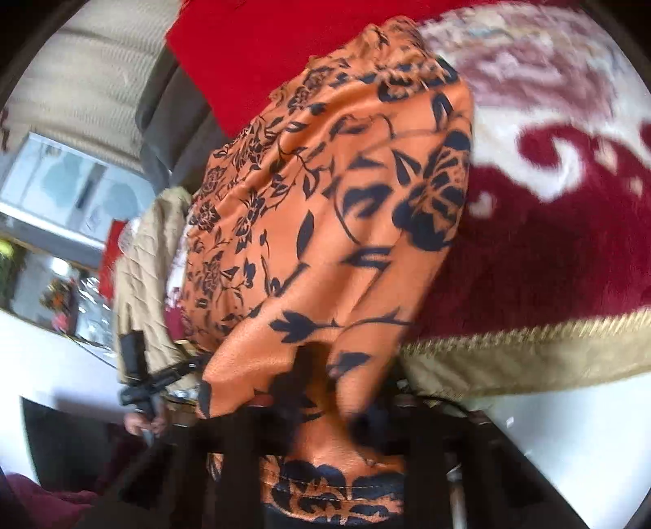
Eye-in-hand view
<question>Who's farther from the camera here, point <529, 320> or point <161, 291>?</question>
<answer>point <161, 291></answer>
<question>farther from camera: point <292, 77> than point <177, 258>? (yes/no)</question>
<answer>no</answer>
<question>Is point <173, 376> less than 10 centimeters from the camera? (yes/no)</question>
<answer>no</answer>
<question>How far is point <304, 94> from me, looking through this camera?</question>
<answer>around 20.4 centimeters</answer>
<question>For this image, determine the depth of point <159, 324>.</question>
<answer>around 50.7 centimeters</answer>
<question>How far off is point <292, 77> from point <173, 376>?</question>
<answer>around 59.6 centimeters</answer>
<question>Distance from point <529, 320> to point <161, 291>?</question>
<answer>around 68.6 centimeters</answer>
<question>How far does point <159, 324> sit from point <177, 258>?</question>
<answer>around 18.0 centimeters</answer>
